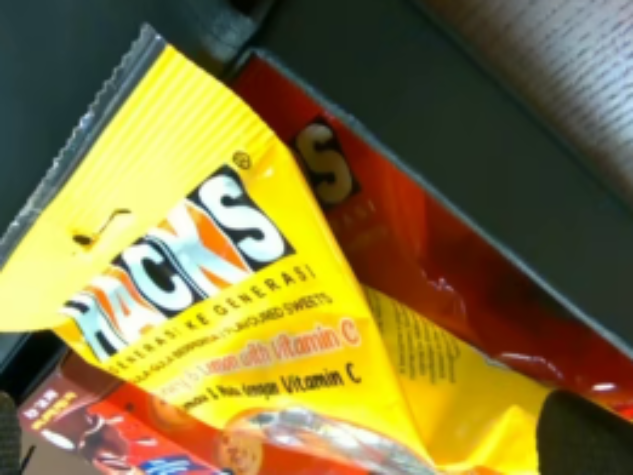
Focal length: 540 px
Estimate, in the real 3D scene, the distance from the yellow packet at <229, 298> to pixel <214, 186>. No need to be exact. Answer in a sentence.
The yellow packet at <229, 298> and pixel <214, 186> sit about 30 mm from each other.
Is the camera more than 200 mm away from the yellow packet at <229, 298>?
No.
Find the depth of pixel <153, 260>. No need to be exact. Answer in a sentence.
Pixel <153, 260> is at a depth of 123 mm.
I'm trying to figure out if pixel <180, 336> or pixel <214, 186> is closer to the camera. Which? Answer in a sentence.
When pixel <180, 336> and pixel <214, 186> are compared by distance to the camera, the closer is pixel <214, 186>.
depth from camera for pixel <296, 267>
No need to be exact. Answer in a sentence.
The depth at pixel <296, 267> is 105 mm.
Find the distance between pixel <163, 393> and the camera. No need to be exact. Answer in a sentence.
From the look of it, pixel <163, 393> is 157 mm from the camera.
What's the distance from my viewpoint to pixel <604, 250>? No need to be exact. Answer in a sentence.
From the look of it, pixel <604, 250> is 147 mm from the camera.
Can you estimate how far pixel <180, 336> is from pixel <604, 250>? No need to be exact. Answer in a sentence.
Measured in 3D, the distance from pixel <604, 250> to pixel <180, 336> is 114 mm.
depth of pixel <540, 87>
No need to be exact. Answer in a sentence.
Pixel <540, 87> sits 167 mm from the camera.
